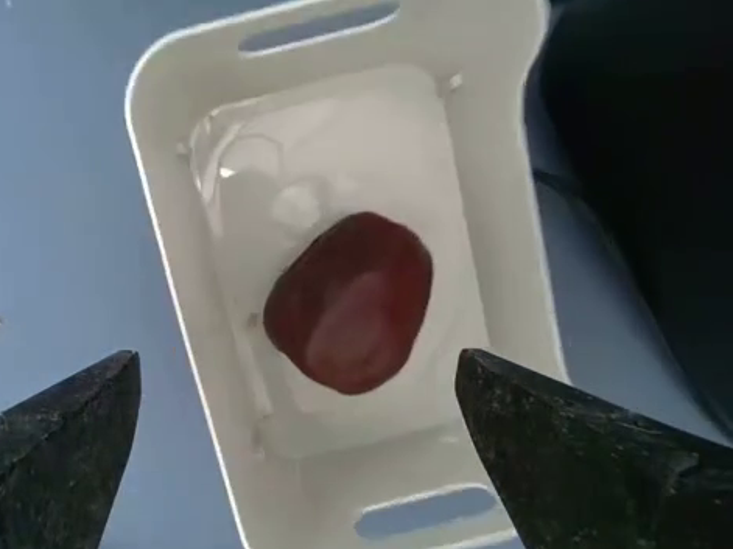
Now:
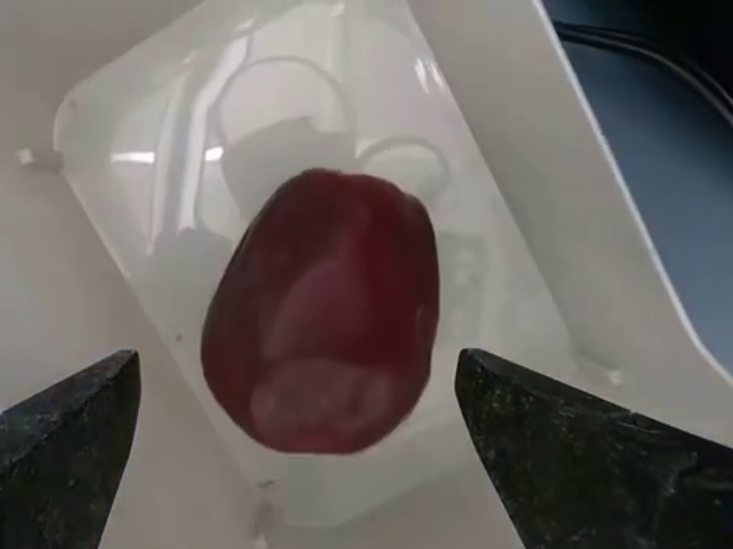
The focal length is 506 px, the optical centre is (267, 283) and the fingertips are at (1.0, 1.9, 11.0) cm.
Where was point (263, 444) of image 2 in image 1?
[306, 374]
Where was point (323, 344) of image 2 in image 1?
[359, 320]
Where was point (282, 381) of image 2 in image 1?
[329, 337]
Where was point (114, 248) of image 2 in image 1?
[216, 220]
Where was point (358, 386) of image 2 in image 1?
[373, 350]
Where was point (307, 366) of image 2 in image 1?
[347, 330]
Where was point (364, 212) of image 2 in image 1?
[399, 247]
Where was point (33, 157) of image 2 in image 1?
[184, 150]
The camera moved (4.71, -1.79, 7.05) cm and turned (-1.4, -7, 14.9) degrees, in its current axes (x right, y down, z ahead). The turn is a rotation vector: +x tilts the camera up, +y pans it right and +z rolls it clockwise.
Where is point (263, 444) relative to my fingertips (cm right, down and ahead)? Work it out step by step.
Match in image 1: (306, 374)
Lens distortion: small
With the camera's turn undone = (306, 374) rotated by (1.4, 7, -14.9) degrees = (389, 342)
Parallax in x = 389 - 263 = 126 px
Pixels from centre = 389 - 267 = 122 px
Depth = (focal length * move right - pixels from centre * move ahead) / parallax = (506 * 4.71 - 122 * 7.05) / 126 = (2383.26 - 860.1) / 126 = 1523.16 / 126 = 12.1 cm
Right of the camera = (x - centre x) * depth / focal length = (263 - 267) * 12.1 / 506 = -0.1 cm
Down from the camera = (y - centre y) * depth / focal length = (444 - 283) * 12.1 / 506 = 3.8 cm
Offset = (right, down, depth) - fingertips = (-0.1, 3.8, 12.1) - (1.0, 1.9, 11.0) = (-1.1, 1.9, 1.1) cm
Between the fingers? no
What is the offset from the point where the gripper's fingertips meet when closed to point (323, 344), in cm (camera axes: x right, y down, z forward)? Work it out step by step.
Match in image 1: (359, 320)
Lens distortion: small
With the camera's turn undone = (359, 320) rotated by (1.4, 7, -14.9) degrees = (429, 275)
Parallax in x = 429 - 323 = 106 px
Pixels from centre = 429 - 267 = 162 px
Depth = (focal length * move right - pixels from centre * move ahead) / parallax = (506 * 4.71 - 162 * 7.05) / 106 = (2383.26 - 1142.1) / 106 = 1241.16 / 106 = 11.7 cm
Right of the camera = (x - centre x) * depth / focal length = (323 - 267) * 11.7 / 506 = 1.3 cm
Down from the camera = (y - centre y) * depth / focal length = (344 - 283) * 11.7 / 506 = 1.4 cm
Offset = (right, down, depth) - fingertips = (1.3, 1.4, 11.7) - (1.0, 1.9, 11.0) = (0.3, -0.5, 0.7) cm
Between the fingers? maybe
